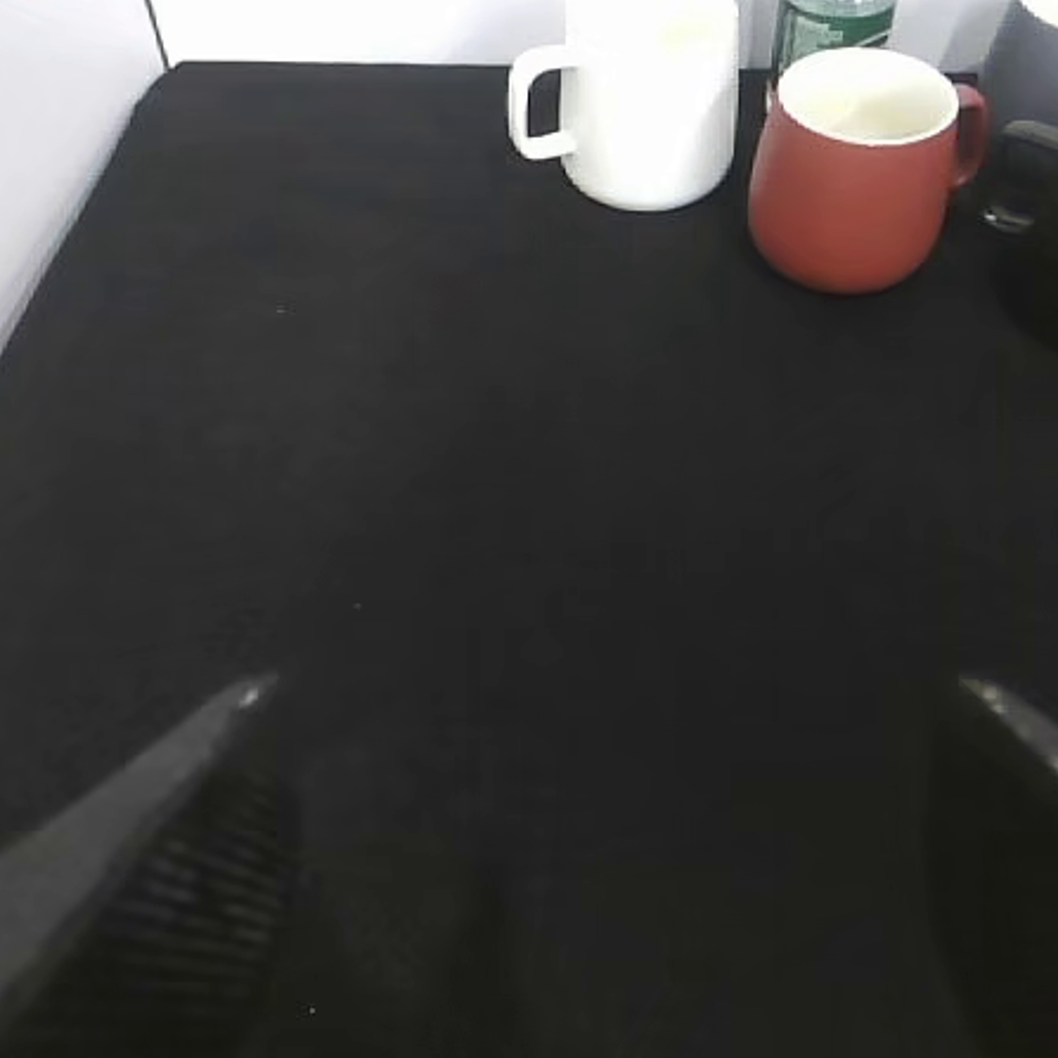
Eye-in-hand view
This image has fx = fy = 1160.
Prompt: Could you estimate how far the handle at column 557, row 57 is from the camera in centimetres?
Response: 54.7

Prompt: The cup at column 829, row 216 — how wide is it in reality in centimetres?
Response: 8.4

